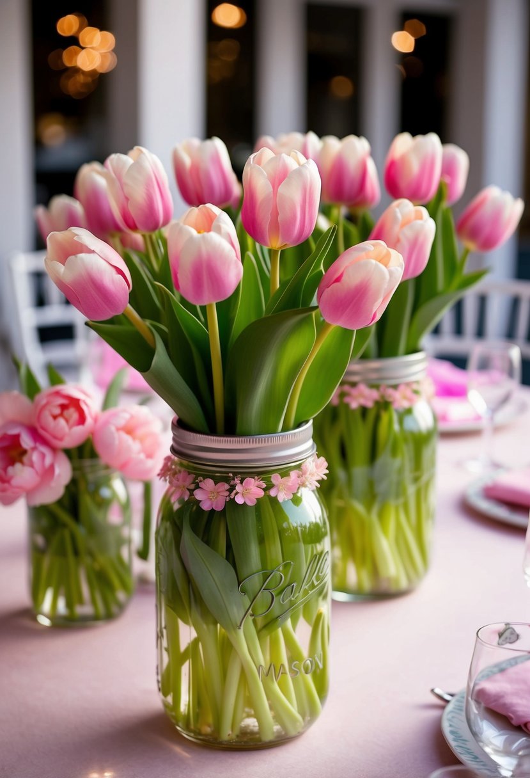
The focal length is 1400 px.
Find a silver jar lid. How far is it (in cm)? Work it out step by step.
Position in the image: (242, 446)
Opposite edges: (171, 448), (316, 446)
Size in the image = sqrt((316 - 171)**2 + (448 - 446)**2) = 145 px
Actual size ~ 8.5 cm
Distance from the camera = focal length * actual size / size in the image = 1400 * 8.5 / 145 = 82.1 cm
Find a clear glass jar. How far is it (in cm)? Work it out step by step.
Position in the image: (242, 588)
Opposite edges: (242, 439), (242, 746)
Size in the image = 746 - 439 = 307 px
Actual size ~ 18.1 cm
Distance from the camera = focal length * actual size / size in the image = 1400 * 18.1 / 307 = 82.5 cm
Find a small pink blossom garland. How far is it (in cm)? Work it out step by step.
Position in the image: (238, 485)
Opposite edges: (169, 488), (325, 477)
Size in the image = sqrt((325 - 169)**2 + (488 - 477)**2) = 156 px
Actual size ~ 9.2 cm
Distance from the camera = focal length * actual size / size in the image = 1400 * 9.2 / 156 = 82.6 cm
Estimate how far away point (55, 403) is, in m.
0.96
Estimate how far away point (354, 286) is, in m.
0.77
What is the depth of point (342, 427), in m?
1.03
